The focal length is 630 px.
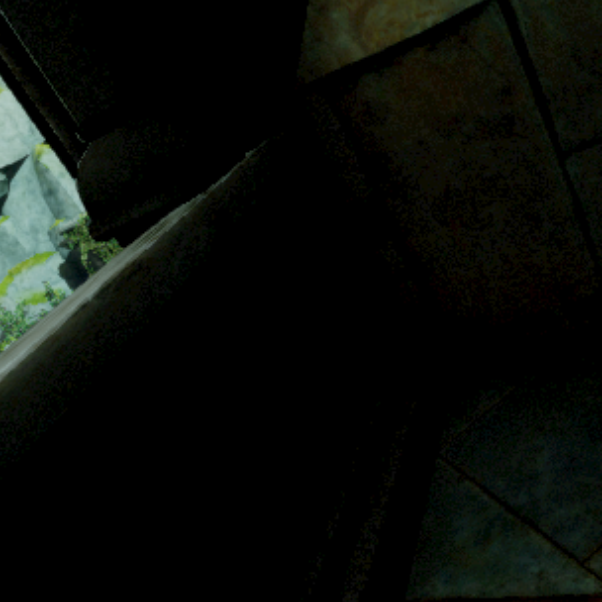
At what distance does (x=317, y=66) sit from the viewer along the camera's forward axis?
155cm

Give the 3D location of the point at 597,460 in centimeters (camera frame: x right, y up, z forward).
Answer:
(64, -34, 129)

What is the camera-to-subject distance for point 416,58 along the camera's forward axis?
1457 mm

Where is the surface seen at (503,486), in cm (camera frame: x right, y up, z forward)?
(46, -41, 137)

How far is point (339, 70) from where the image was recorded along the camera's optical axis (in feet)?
5.03

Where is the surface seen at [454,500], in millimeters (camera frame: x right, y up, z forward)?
(357, -457, 1409)

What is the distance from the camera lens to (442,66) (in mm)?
1446

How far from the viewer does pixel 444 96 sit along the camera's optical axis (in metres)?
1.48

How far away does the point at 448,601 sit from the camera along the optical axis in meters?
1.19

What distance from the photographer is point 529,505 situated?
4.21 ft

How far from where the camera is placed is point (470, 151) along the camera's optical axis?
1525 millimetres

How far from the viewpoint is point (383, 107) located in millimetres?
1545
